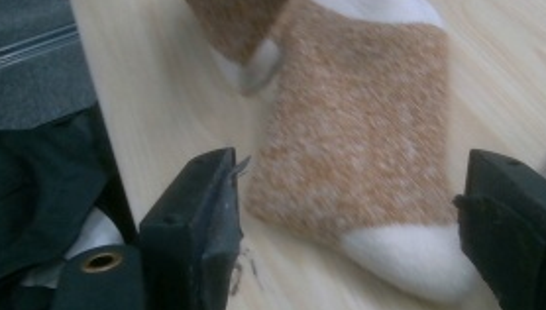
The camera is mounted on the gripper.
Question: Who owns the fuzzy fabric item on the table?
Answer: The photo can't tell us that.

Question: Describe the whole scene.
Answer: A fuzzy brown and white fabric item lies on a pale wooden table, with the dark fingers of a gripper on either side of it. Part of a similar brown and white item shows at the top. Dark and grey fabric can be seen beyond the table's edge on the left.

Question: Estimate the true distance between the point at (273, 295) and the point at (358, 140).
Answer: 0.080 metres

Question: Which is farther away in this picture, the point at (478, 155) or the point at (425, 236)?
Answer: the point at (425, 236)

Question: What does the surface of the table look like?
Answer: It is pale with a light wood-grain pattern.

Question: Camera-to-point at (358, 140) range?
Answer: 0.201 metres

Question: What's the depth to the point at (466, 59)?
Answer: 0.258 metres

